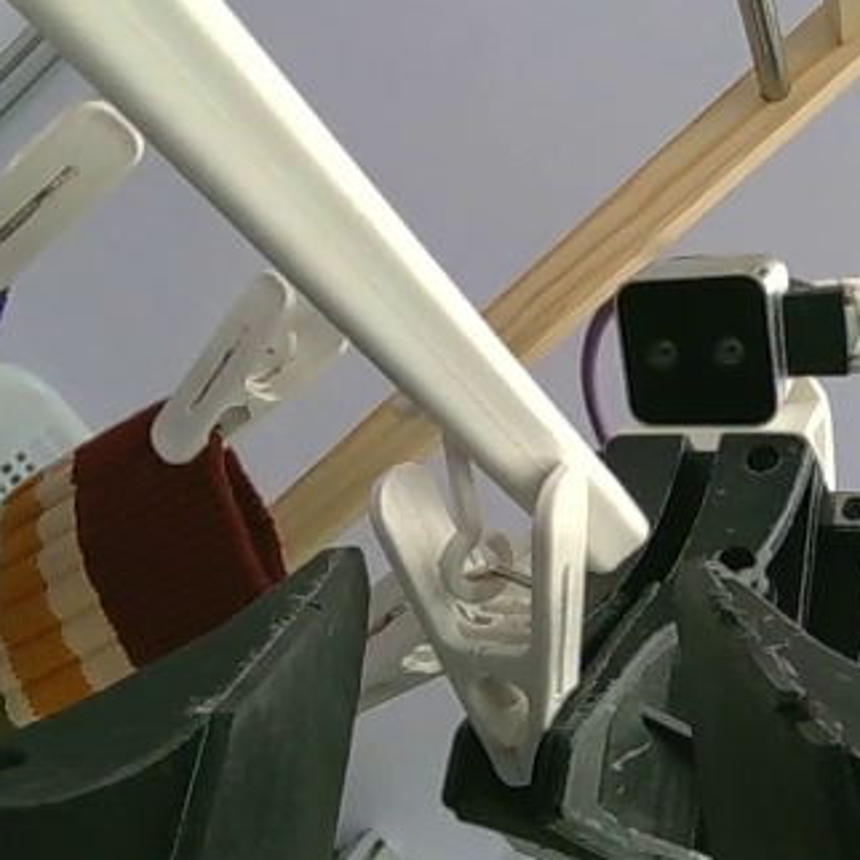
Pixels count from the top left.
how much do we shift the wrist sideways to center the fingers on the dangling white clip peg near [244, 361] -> It comes to 2.0 inches left.
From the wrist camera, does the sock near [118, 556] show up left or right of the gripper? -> Easy: left.
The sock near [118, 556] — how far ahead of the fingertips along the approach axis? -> Approximately 1.2 inches.
